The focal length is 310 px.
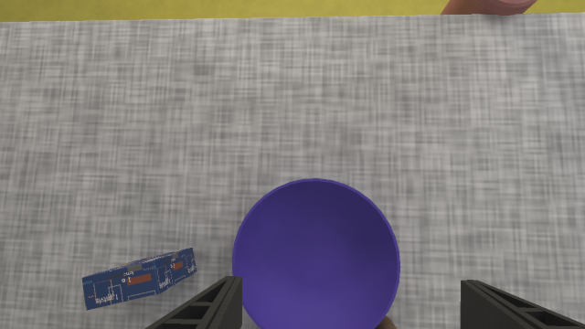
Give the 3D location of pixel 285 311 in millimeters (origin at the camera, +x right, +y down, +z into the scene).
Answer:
(-8, 165, 354)

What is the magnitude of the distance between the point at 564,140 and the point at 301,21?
35.2 centimetres

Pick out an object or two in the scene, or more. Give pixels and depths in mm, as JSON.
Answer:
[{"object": "bowl", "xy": [316, 259], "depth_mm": 372}, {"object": "box", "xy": [138, 279], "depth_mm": 293}]

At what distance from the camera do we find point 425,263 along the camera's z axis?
36.7cm

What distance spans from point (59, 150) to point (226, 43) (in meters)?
0.261

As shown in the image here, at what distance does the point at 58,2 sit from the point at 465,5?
65.47 inches

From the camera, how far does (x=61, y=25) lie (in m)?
0.438

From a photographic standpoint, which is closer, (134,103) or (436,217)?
(436,217)

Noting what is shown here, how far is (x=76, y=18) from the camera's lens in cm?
136.9

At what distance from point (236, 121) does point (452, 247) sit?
302 millimetres

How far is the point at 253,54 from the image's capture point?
0.413 m

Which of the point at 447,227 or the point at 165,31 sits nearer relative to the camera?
the point at 447,227

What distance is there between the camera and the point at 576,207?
1.191 feet

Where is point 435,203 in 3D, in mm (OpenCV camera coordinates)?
(170, 46, 374)

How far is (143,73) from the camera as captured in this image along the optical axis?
0.420 meters

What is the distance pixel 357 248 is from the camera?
36.8cm

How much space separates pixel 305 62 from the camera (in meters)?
0.407
